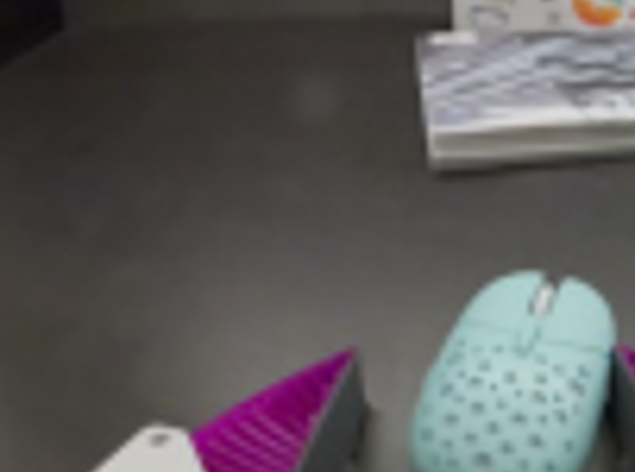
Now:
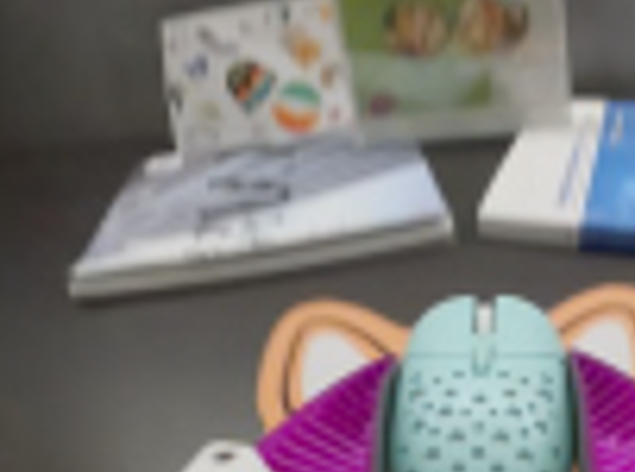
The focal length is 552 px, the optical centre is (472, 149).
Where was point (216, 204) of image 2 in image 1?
[572, 79]
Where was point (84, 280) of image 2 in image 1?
[451, 144]
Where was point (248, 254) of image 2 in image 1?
out of view
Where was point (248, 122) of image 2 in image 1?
[544, 8]
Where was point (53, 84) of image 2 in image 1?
out of view
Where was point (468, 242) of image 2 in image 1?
out of view
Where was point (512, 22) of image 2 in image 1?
out of view
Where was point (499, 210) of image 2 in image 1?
out of view
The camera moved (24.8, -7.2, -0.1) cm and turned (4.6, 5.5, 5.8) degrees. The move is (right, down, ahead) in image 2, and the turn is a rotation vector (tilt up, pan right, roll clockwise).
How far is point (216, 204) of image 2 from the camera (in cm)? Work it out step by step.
In image 1: (572, 79)
Lens distortion: too large to triangulate
Estimated depth ≈ 43.3 cm
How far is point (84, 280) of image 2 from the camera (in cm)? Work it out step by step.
In image 1: (451, 144)
Lens distortion: too large to triangulate
Estimated depth ≈ 33.0 cm
